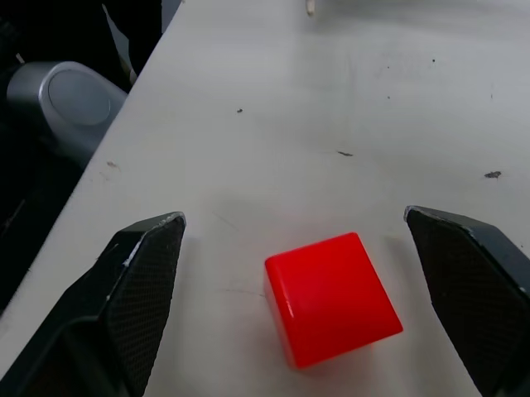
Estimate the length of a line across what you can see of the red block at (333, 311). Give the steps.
True span ≈ 2.8 cm
Opposite edges: (309, 245), (348, 351)
Span in the image = √((348 − 309)² + (351 − 245)²) = 113 px
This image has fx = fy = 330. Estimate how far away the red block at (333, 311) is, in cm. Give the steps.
Depth = focal length × true span / span in the image = 330 × 2.8 / 113 = 8.2 cm
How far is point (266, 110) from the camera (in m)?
0.149
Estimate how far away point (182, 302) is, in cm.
10.6
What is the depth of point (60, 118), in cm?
29.7
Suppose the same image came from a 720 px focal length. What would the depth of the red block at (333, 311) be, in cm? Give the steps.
Depth = focal length × true span / span in the image = 720 × 2.8 / 113 = 17.8 cm
